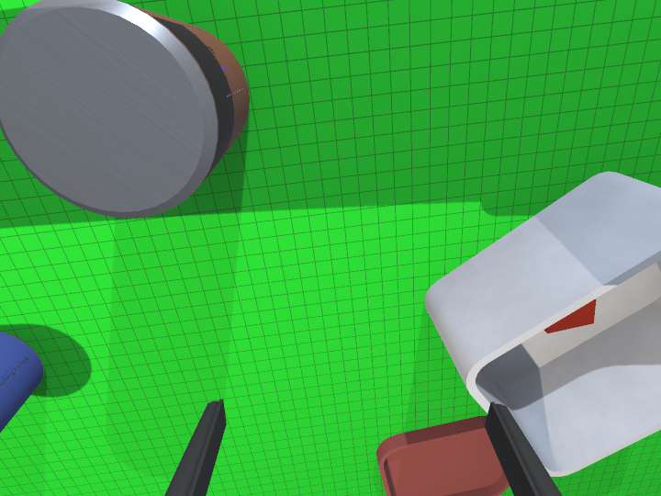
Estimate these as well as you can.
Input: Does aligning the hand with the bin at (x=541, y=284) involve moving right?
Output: yes
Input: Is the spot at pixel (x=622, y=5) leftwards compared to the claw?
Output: no
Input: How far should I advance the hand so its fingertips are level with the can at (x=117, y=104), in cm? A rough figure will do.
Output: About 5 centimetres along the axis.
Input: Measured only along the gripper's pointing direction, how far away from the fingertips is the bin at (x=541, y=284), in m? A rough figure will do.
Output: 0.11 metres ahead.
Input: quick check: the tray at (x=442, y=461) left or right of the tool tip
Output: From what I can see, right.
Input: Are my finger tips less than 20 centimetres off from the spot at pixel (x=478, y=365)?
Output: yes
